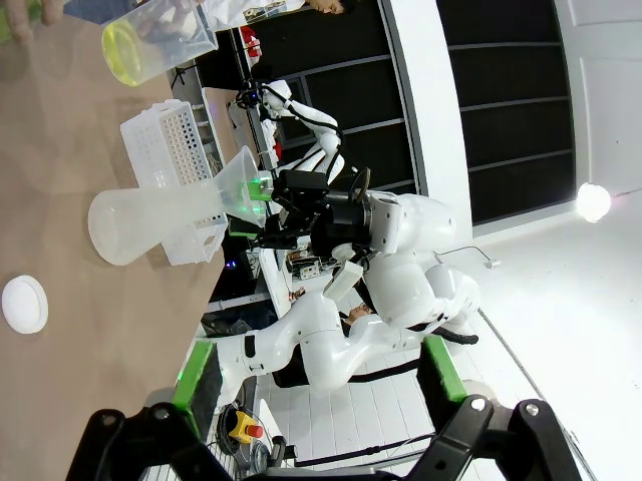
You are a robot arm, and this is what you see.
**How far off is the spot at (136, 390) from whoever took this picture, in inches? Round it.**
16 in.

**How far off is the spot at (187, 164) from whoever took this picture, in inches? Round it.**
29 in.

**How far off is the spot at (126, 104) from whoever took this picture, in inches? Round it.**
22 in.

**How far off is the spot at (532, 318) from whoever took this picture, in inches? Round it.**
125 in.

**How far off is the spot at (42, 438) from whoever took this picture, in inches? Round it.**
9 in.

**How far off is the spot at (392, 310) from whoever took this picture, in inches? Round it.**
23 in.

